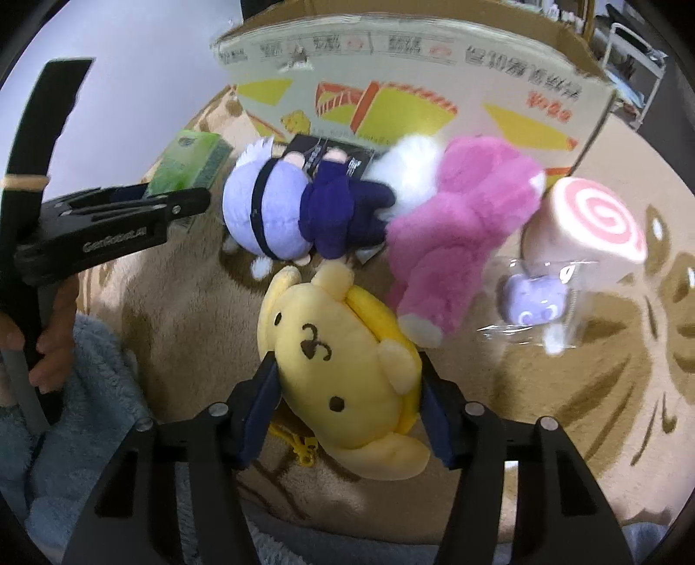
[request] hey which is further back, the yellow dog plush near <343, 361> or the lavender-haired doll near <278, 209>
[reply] I think the lavender-haired doll.
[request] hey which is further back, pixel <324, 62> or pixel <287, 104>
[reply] I think pixel <287, 104>.
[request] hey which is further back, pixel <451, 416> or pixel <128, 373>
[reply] I think pixel <128, 373>.
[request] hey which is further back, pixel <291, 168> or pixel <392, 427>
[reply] I think pixel <291, 168>.
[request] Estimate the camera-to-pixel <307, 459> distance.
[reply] Approximately 134 millimeters.
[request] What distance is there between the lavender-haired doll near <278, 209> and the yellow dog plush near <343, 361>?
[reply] 84 millimeters or so.
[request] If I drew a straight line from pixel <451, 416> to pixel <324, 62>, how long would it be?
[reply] It comes to 175 millimeters.
